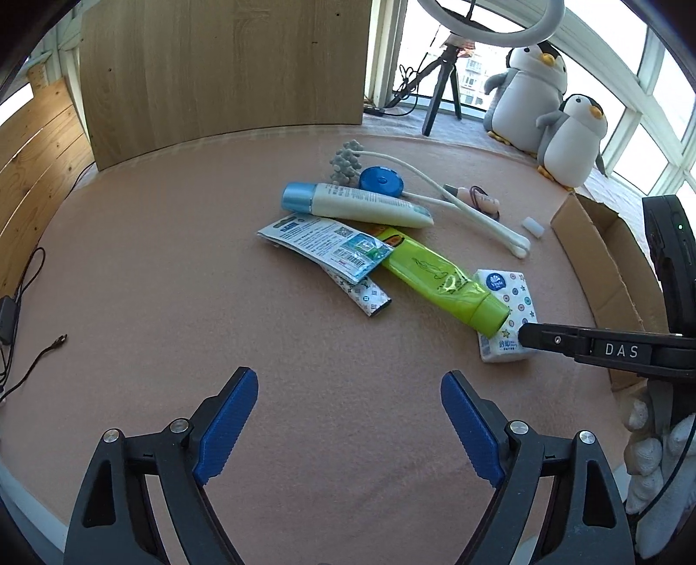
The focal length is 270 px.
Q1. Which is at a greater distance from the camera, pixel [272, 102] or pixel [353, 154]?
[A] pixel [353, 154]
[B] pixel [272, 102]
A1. B

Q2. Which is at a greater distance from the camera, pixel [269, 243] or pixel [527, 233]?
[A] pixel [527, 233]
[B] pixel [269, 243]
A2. A

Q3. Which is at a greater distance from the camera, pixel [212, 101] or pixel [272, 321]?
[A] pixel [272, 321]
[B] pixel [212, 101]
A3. B

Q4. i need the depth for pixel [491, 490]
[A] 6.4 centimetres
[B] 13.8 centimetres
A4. B

